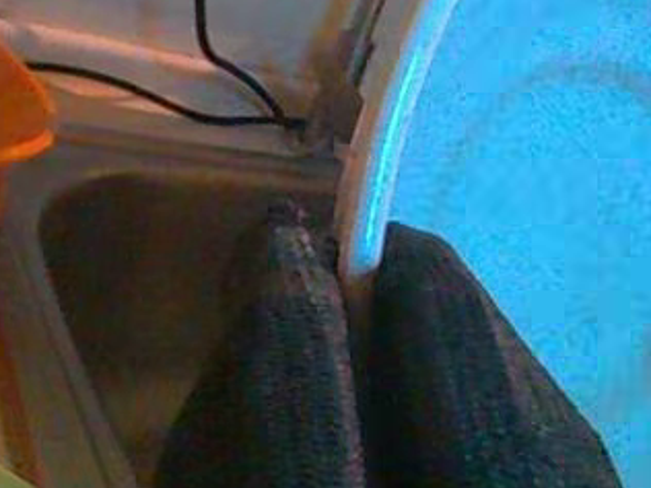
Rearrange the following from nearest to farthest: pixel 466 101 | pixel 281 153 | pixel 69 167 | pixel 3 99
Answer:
pixel 466 101
pixel 3 99
pixel 69 167
pixel 281 153

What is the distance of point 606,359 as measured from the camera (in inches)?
6.06

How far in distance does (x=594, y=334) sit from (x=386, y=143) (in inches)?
3.55

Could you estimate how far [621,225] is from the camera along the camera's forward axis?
0.151m

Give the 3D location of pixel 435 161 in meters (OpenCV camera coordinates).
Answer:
(0.016, -0.012, 0.124)

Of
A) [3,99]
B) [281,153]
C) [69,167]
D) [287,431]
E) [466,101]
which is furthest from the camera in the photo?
[281,153]

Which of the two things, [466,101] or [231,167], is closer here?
[466,101]

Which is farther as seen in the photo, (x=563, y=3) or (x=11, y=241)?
(x=11, y=241)

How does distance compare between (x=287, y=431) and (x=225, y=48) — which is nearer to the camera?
(x=287, y=431)

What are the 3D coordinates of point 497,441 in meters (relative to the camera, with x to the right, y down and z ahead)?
(0.013, 0.015, 0.064)

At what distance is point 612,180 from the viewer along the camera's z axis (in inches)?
5.81

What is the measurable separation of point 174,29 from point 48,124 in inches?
10.09

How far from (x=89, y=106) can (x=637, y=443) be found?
40.8 cm

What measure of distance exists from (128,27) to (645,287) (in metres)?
0.436

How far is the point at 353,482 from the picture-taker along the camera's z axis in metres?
0.062

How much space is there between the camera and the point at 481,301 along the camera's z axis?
0.076m

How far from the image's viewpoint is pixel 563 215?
143 millimetres

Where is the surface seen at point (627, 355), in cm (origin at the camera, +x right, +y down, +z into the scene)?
(5.4, 2.0, 15.7)

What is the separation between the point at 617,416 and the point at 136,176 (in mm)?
341

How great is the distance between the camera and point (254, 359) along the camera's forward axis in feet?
0.223

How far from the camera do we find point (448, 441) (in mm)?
65

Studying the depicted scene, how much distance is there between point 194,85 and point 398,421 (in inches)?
19.77

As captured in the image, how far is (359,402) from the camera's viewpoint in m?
0.077
